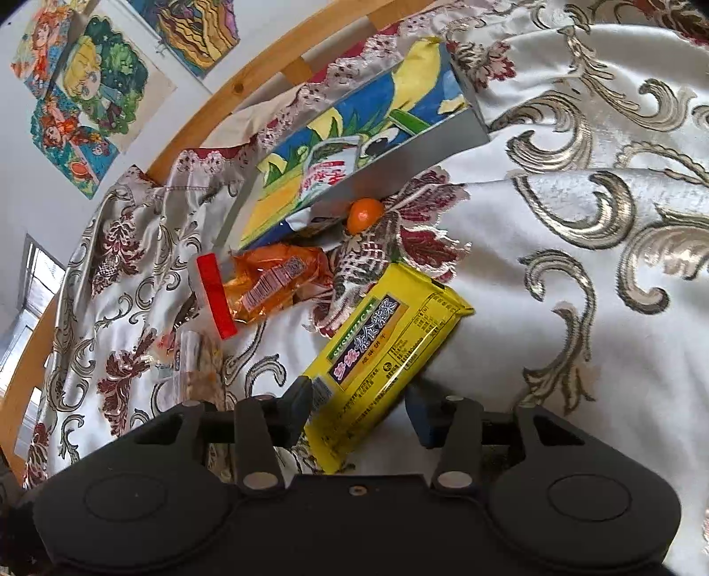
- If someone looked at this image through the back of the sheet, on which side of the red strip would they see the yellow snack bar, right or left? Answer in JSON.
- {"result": "left"}
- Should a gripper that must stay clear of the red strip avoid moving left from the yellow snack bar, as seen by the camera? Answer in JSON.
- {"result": "yes"}
